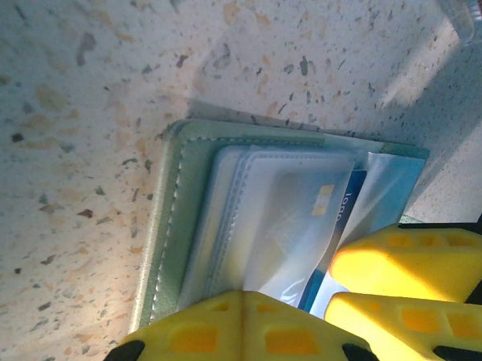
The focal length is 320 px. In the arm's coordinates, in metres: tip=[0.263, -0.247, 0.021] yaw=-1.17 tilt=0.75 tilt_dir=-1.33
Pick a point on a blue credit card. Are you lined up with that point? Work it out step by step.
Blue credit card: at (357, 178)
Where the gripper would land if it went straight down: (217, 286)
Offset right in the image ≈ 0.065 m
Offset up in the image ≈ 0.017 m
Image right, in the arm's axes = (cos(yaw), sin(yaw)) = (cos(-1.17), sin(-1.17)) = (0.390, -0.921)
Image up, in the arm's axes = (-sin(yaw), cos(yaw)) = (0.921, 0.390)
Move = offset right × image right + offset up × image up = 0.065 × (0.390, -0.921) + 0.017 × (0.921, 0.390) = (0.041, -0.053) m
Target = tip + move = (0.263, -0.247) + (0.041, -0.053) = (0.304, -0.300) m
Distance to move = √(0.041² + (-0.053)²) = 0.067 m
Lined up (within 0.02 m)? 0.067 ≥ 0.02, so no
